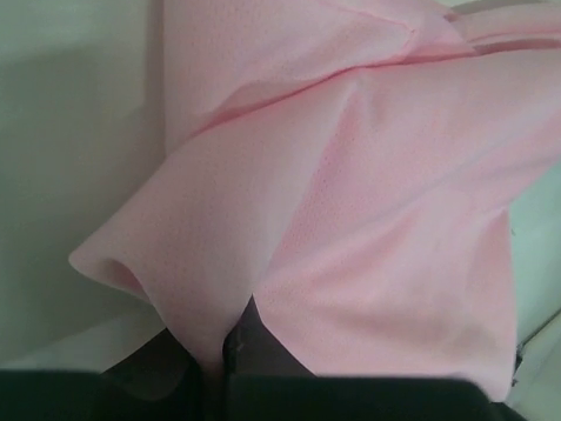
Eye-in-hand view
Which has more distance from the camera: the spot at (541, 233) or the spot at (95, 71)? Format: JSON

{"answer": "spot at (541, 233)"}

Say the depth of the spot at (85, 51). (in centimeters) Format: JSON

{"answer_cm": 9.3}

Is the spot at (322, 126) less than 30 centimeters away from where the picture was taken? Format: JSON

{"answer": true}

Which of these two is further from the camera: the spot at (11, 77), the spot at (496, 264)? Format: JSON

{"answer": "spot at (496, 264)"}

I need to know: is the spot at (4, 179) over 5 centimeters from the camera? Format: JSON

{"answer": true}

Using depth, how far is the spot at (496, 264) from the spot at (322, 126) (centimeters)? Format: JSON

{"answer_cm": 15.3}

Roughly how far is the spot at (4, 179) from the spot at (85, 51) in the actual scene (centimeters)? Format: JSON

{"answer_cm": 3.2}

